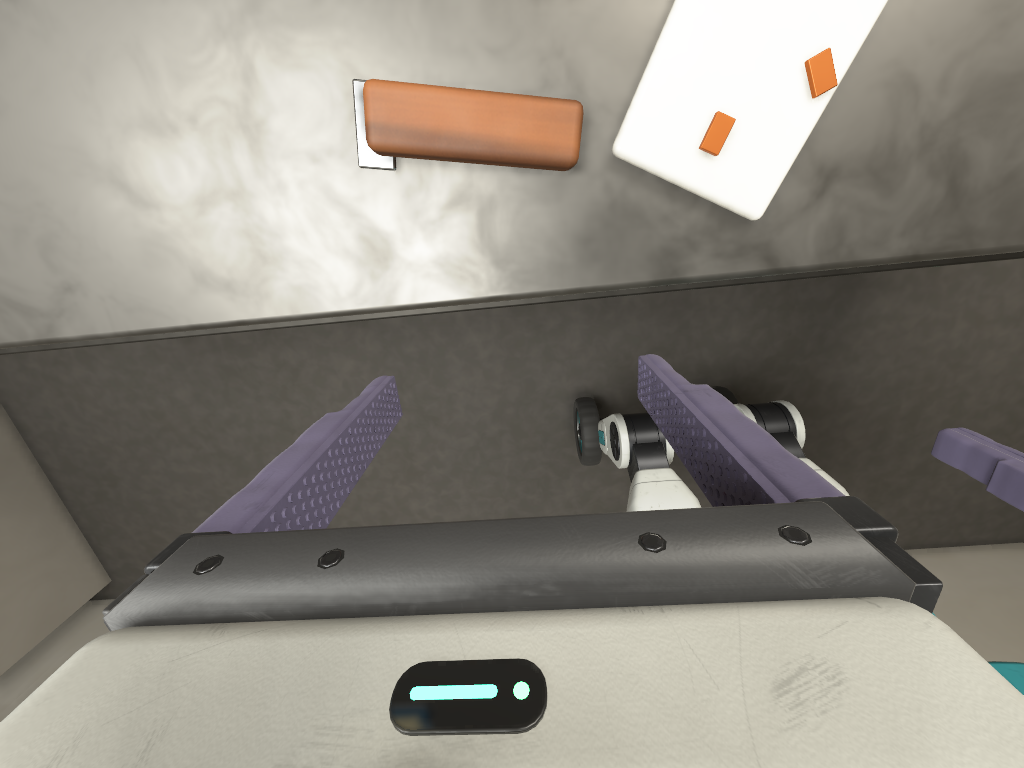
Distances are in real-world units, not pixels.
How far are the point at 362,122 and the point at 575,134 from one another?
16.7 centimetres

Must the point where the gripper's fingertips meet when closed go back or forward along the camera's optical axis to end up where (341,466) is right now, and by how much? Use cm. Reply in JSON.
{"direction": "back", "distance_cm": 6.2}

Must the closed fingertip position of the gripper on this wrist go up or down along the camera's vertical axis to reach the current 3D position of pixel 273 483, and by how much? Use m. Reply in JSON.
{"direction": "down", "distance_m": 0.029}

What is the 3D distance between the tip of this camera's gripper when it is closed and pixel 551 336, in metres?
1.00

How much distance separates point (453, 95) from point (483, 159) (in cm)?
4.4

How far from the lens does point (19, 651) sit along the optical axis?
1.29 m

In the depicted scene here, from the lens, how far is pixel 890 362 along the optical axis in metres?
1.21

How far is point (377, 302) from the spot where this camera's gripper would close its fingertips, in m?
0.22

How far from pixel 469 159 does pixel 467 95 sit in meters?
0.04

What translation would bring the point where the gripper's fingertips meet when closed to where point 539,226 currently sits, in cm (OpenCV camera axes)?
(2.2, -13.9, 13.0)

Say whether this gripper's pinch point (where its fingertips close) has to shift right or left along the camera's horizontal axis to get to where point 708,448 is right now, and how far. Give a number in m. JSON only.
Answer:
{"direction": "right", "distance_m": 0.060}

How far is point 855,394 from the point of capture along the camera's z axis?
1.25m

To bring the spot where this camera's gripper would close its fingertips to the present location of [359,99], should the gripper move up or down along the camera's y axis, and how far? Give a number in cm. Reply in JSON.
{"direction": "up", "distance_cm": 22.1}

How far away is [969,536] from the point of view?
1.45 m

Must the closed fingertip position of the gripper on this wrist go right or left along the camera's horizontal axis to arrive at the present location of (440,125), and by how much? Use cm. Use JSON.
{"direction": "left", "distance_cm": 5.4}

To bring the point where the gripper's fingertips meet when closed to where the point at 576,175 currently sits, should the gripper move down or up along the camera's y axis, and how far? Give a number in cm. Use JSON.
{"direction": "up", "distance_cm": 17.5}

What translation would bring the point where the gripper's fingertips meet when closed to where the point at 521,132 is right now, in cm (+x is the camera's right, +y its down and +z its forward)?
(0.5, -18.6, 7.6)

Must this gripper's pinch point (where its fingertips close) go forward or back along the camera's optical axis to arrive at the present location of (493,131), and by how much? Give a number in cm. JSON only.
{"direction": "forward", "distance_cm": 7.4}

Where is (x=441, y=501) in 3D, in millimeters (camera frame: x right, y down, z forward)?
(-259, 431, 1420)

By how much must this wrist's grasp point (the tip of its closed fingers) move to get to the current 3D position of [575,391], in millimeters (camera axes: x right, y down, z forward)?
(204, 23, 1048)
